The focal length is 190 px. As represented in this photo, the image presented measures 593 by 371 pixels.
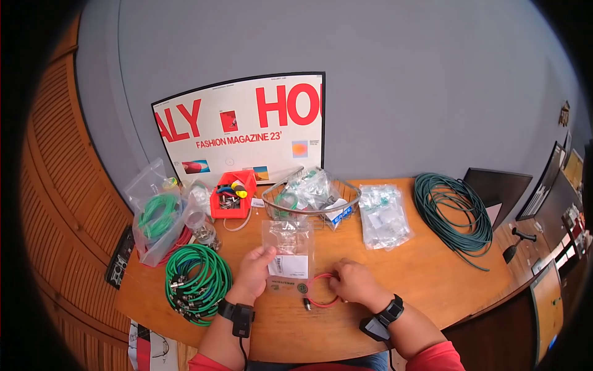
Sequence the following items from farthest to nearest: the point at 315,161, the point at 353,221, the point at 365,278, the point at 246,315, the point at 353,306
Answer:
the point at 315,161 → the point at 353,221 → the point at 353,306 → the point at 365,278 → the point at 246,315

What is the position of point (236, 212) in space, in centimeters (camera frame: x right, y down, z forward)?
(-22.1, 7.9, 54.2)

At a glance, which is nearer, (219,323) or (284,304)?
(219,323)

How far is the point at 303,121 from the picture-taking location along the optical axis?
560mm

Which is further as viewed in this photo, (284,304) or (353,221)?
(353,221)

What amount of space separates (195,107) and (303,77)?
0.35m

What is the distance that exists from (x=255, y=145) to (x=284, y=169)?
13.8 cm

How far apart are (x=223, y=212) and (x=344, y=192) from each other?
15.57 inches

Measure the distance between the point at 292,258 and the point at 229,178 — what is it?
0.42m

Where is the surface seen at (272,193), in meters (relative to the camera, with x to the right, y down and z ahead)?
(-0.120, 0.023, 0.608)

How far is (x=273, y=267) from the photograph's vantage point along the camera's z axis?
1.272 ft

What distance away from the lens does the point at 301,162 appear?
0.66m

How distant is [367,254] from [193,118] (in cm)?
68.0

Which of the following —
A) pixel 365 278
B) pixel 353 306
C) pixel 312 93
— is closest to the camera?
pixel 365 278

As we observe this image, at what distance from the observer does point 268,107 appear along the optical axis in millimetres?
522

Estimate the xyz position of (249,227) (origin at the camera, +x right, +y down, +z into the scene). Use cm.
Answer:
(-18.8, 12.6, 56.3)

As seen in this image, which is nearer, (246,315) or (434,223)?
(246,315)

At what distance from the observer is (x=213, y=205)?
1.805ft

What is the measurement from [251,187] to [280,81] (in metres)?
0.35

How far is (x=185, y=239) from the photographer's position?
1.607 feet

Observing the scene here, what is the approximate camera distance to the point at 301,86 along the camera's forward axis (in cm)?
49.2

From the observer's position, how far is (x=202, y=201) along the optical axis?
1.895 ft

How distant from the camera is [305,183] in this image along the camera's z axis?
0.61 metres
